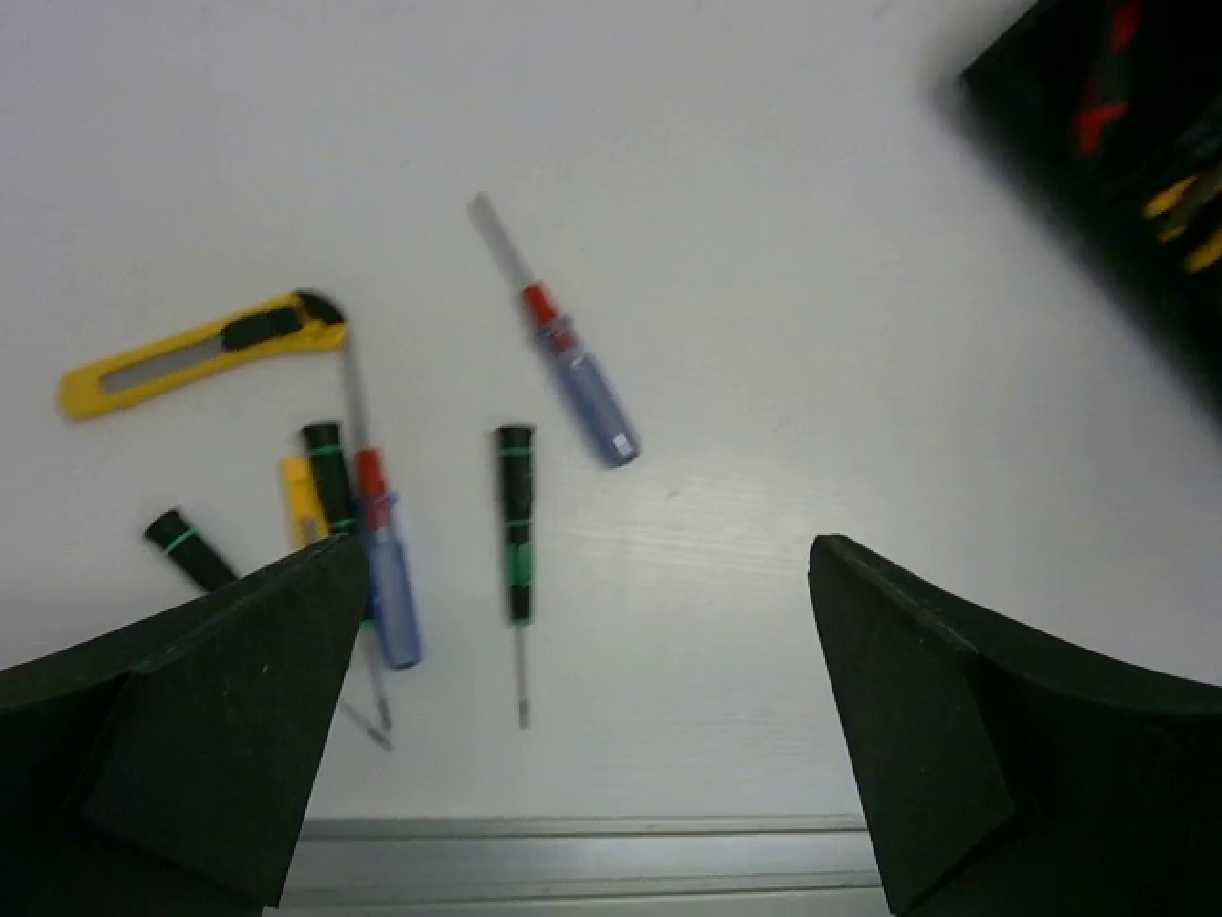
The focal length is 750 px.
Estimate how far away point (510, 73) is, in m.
0.398
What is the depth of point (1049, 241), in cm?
46.4
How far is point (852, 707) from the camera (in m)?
0.126
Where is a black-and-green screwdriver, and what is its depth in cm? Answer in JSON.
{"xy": [516, 457], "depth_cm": 35.7}
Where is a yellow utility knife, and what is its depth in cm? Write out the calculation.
Location: (298, 323)
Opposite edges: (59, 392), (342, 313)
Span in the image = sqrt((342 - 59)^2 + (392 - 313)^2) = 294 px
True span ≈ 12.4 cm
Distance = focal length * true span / span in the image = 750 * 12.4 / 294 = 31.6 cm
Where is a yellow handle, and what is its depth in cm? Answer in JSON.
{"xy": [86, 400], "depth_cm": 32.3}
